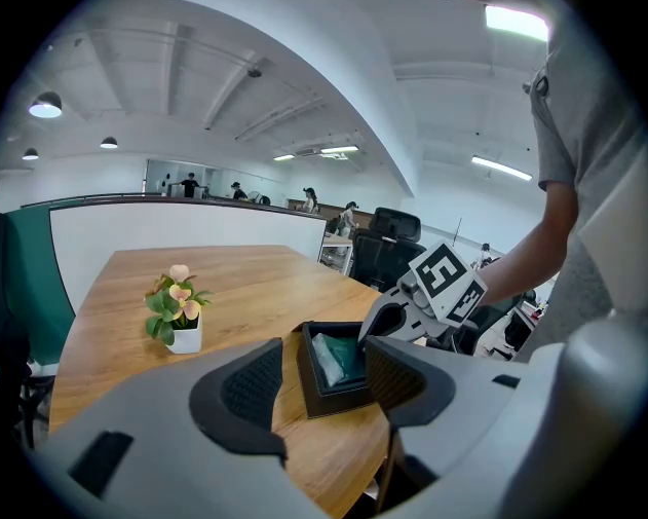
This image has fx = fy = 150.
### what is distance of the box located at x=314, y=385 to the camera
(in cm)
approximately 16.4 centimeters

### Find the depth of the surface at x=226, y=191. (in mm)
approximately 4390 millimeters

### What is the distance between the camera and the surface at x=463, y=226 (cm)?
approximately 316.7 centimeters

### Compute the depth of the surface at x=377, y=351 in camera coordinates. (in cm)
approximately 9.0 centimeters

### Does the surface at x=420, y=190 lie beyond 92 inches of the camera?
yes

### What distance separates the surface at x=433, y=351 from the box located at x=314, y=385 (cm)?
approximately 16.2 centimeters

